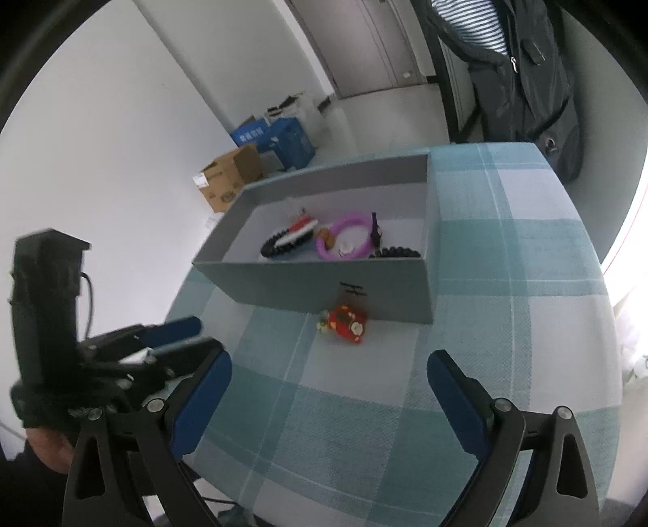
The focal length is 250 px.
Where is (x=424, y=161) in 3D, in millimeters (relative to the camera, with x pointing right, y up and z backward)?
(65, 83, -150)

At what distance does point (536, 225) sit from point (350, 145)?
1320 millimetres

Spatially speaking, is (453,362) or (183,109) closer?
(453,362)

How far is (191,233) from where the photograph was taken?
38.84 inches

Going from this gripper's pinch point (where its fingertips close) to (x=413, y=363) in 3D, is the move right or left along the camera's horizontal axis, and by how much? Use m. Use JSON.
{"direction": "right", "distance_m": 0.047}

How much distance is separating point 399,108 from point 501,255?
1.744 m

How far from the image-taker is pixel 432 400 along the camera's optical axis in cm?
11.9

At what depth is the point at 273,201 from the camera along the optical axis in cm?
23.3

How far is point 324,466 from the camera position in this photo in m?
0.117

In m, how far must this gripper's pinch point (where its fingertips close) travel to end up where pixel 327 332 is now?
0.043

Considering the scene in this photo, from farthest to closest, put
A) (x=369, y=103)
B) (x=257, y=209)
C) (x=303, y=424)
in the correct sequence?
(x=369, y=103)
(x=257, y=209)
(x=303, y=424)

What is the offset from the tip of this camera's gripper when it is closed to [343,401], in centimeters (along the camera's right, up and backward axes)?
(0.6, -3.6, -1.0)

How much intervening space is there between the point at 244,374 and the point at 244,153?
3.075 ft

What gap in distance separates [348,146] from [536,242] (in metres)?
1.323

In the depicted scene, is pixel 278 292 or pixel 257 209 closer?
pixel 278 292

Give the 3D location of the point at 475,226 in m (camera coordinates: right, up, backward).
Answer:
(0.114, 0.043, -0.171)

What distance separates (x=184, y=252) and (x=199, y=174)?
0.350 metres

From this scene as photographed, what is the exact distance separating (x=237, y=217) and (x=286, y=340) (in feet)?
0.425

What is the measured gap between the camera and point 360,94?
1900 millimetres

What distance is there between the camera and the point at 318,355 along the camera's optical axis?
0.165 meters

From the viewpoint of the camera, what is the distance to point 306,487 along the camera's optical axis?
111mm

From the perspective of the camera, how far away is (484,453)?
1.98 inches

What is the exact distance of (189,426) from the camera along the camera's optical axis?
63mm

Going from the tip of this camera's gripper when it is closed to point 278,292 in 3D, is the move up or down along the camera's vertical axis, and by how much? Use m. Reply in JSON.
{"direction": "up", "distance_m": 0.028}

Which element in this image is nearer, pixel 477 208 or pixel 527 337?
pixel 527 337

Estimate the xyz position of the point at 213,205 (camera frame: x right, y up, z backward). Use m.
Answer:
(-0.534, 0.342, -1.010)

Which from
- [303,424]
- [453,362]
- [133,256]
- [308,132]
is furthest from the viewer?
[308,132]
